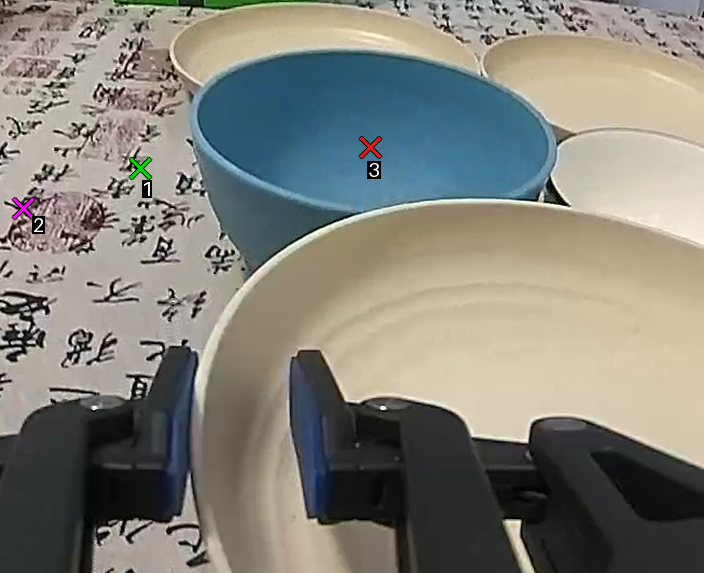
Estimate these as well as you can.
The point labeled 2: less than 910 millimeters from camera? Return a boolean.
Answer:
true
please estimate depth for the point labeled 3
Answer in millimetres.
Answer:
377 millimeters
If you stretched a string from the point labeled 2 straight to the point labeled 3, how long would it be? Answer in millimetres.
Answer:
170 millimeters
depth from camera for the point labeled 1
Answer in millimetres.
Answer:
406 millimeters
